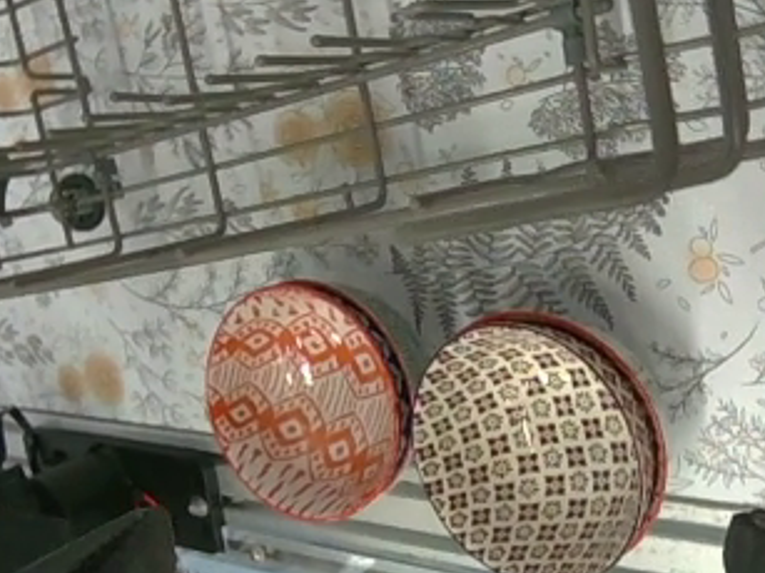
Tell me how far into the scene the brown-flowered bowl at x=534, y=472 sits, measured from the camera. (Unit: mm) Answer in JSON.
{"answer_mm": 407}

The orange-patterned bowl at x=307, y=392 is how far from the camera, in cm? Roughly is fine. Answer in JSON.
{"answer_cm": 53}

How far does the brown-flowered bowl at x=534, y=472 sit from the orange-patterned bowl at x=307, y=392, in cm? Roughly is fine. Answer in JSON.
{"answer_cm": 17}

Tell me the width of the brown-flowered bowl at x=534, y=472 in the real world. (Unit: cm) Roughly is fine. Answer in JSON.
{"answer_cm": 11}

